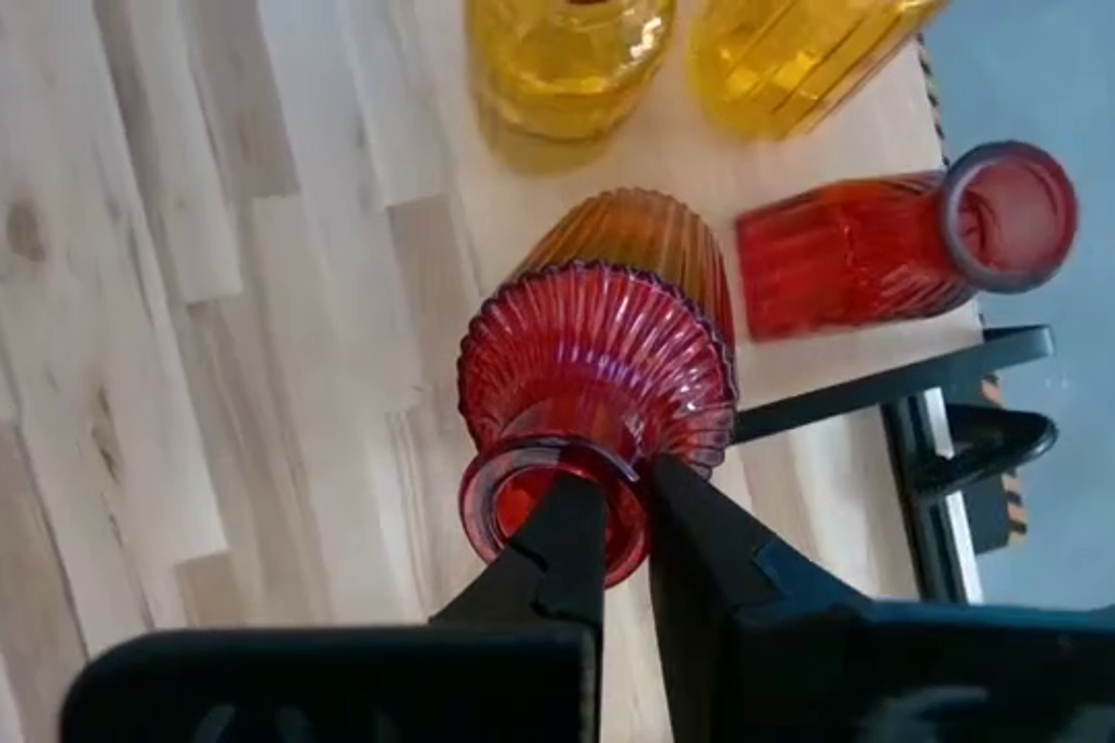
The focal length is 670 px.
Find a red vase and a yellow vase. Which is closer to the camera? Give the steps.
Red vase: at (597, 384), depth ≈ 11.8 cm
Yellow vase: at (785, 52), depth ≈ 21.1 cm
Comparison: 11.8 < 21.1
Closer to the camera: red vase
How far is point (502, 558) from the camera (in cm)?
7.1
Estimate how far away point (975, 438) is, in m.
0.423
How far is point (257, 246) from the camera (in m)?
0.386
